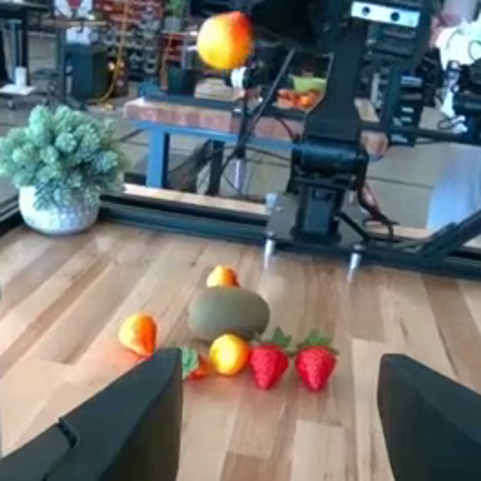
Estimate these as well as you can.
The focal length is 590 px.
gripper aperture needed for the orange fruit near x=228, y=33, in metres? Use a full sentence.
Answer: The orange fruit near x=228, y=33 is approximately 0.031m in width.
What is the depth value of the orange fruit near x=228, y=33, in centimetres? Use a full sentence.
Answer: From where the picture was taken, the orange fruit near x=228, y=33 is about 33.3cm away.
